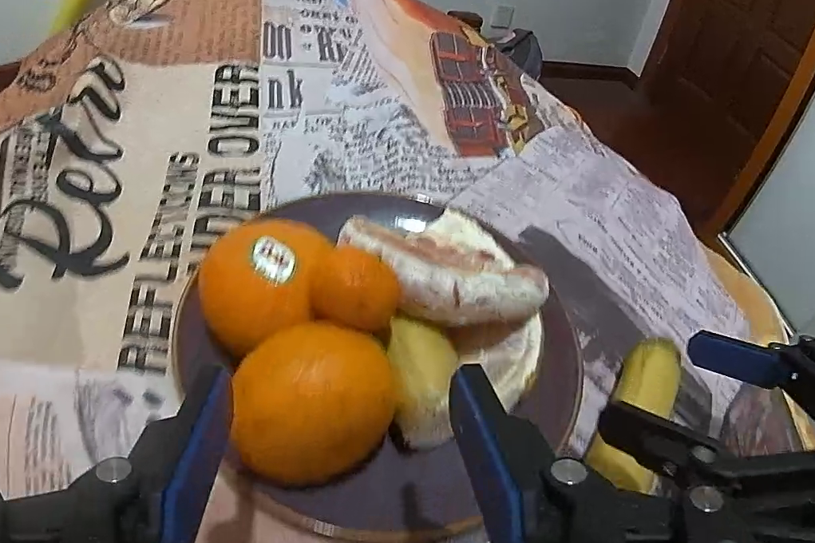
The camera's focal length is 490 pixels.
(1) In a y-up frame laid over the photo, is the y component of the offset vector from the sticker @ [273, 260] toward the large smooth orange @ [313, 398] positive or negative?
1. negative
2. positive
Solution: 1
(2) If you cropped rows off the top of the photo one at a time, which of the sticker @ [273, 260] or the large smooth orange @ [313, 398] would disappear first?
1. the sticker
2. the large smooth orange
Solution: 1
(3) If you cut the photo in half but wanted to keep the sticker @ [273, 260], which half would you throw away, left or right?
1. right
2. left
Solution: 1
